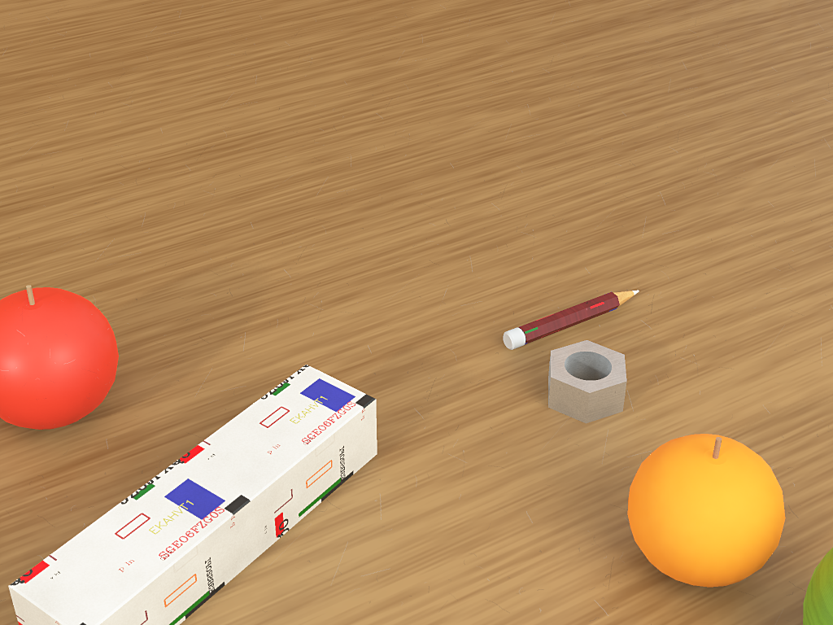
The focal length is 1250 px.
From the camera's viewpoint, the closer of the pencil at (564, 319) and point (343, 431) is point (343, 431).
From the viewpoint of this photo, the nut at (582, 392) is 63 centimetres away.
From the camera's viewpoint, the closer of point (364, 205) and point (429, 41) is point (364, 205).
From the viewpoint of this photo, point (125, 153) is 87 centimetres away.
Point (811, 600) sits 49 centimetres from the camera.
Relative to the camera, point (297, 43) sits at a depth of 102 centimetres.
